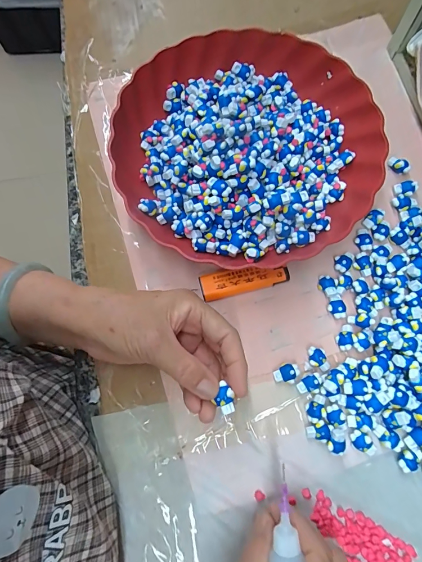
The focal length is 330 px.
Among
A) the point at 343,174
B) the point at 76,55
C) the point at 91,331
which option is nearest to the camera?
the point at 91,331

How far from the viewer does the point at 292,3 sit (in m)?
0.412

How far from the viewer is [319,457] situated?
26.9cm

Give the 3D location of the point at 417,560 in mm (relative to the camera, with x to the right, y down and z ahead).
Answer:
(154, 208, 248)

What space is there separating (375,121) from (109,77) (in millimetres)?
294

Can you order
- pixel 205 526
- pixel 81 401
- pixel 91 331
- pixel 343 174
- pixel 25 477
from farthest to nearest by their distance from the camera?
pixel 343 174 > pixel 81 401 > pixel 205 526 > pixel 91 331 > pixel 25 477

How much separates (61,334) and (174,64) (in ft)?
0.949

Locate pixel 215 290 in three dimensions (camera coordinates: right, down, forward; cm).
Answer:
(0.4, 0.9, 29.8)

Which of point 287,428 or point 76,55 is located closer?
point 287,428

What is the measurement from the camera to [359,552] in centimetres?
24.8

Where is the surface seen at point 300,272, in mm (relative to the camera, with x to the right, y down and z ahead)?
(84, -8, 312)

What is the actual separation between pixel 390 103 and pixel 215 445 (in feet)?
1.327

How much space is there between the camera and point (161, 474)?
269mm

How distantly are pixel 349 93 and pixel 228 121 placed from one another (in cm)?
12.5

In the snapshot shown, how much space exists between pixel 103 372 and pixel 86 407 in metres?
0.032

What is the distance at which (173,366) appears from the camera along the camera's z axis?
0.223m

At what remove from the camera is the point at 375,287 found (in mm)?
301

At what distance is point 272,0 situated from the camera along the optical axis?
419mm

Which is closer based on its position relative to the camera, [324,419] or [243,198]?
[324,419]

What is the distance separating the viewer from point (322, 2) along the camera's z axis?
412 mm

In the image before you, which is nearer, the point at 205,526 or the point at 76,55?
the point at 205,526

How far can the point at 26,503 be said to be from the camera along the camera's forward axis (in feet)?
0.589

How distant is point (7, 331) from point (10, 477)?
0.116 metres
